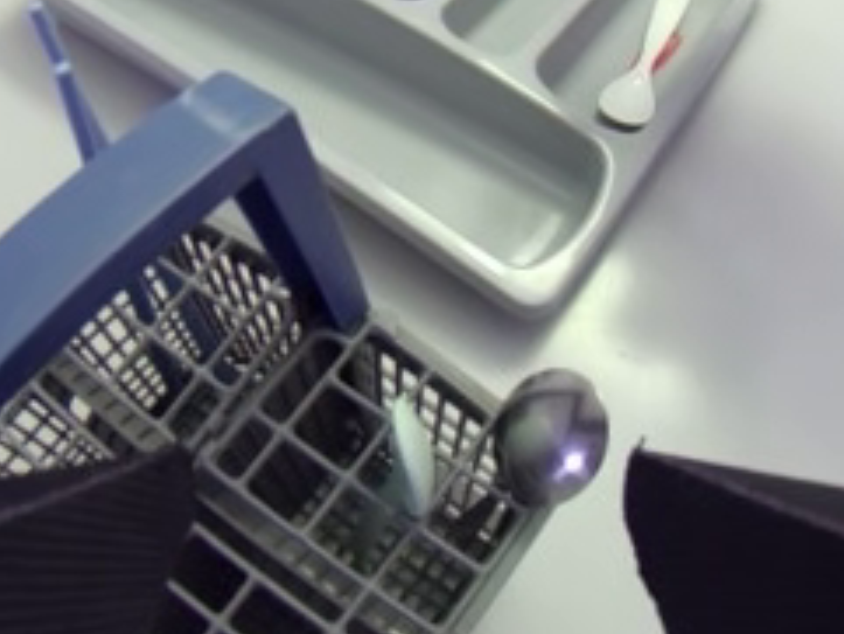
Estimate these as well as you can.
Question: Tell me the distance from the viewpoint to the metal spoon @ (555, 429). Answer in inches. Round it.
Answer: approximately 6 inches

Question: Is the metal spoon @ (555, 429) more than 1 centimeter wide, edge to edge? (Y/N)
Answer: Y

